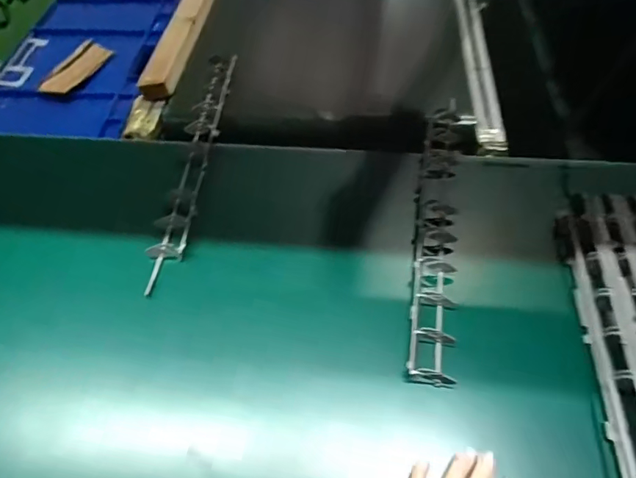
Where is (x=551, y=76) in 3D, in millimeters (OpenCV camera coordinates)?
(1022, -710, 2018)

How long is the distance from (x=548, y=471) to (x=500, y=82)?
2.204m

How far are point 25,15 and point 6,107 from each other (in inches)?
16.46

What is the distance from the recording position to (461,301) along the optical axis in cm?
54.7

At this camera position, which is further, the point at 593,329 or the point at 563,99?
the point at 563,99

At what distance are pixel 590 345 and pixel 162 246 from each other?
0.518 meters

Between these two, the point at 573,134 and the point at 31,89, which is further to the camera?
the point at 573,134

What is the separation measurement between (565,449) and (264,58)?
77.8cm

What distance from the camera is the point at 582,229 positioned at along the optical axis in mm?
563

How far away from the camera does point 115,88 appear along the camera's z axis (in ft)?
2.926

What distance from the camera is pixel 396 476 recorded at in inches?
19.40

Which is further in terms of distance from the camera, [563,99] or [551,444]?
[563,99]

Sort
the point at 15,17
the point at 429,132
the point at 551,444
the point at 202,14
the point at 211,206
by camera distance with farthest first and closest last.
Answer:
the point at 15,17 > the point at 202,14 > the point at 429,132 > the point at 211,206 > the point at 551,444

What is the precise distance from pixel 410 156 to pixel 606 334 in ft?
1.060

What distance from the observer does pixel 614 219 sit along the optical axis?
55.8cm

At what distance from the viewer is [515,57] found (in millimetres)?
2200

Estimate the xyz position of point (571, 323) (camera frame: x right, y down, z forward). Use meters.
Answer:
(0.279, 0.093, 0.507)

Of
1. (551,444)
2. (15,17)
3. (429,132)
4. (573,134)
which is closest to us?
(551,444)

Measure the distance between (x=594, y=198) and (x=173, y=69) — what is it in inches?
26.52

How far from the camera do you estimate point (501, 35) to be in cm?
221.1

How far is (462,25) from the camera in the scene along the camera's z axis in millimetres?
905

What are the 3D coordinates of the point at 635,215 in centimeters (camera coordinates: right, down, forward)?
(38.8, -2.9, 56.2)

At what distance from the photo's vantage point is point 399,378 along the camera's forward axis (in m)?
0.535
